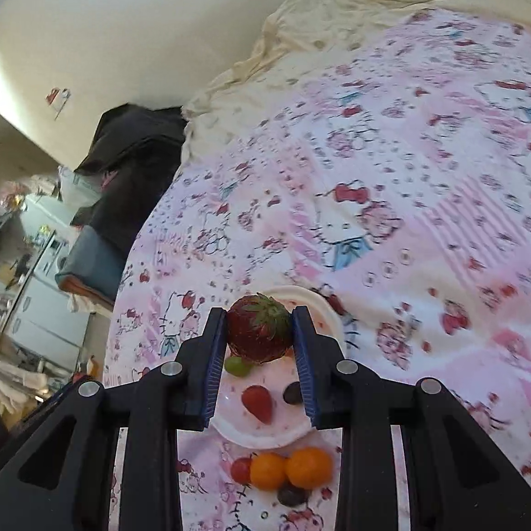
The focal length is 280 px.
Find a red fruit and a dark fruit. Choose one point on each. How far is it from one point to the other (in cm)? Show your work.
Red fruit: at (256, 398), depth ≈ 26.8 cm
Dark fruit: at (259, 324), depth ≈ 11.5 cm
Gap across the image ≈ 13.2 cm
Depth gap = 26.8 - 11.5 = 15.3 cm
Total distance = sqrt(gap across the image^2 + depth gap^2) = sqrt(13.2^2 + 15.3^2) = 20.2 cm
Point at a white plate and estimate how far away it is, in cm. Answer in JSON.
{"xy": [233, 421], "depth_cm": 28.2}
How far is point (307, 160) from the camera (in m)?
0.465
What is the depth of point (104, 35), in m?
1.045
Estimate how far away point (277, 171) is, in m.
0.516
